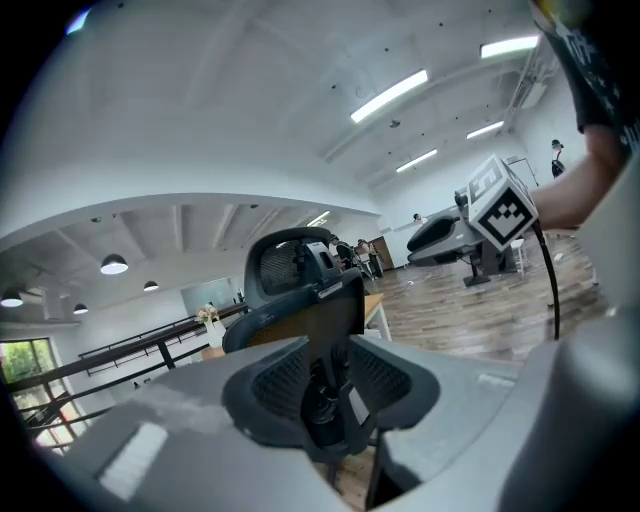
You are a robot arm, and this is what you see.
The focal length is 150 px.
pixel 444,261 observed depth:
0.169 meters
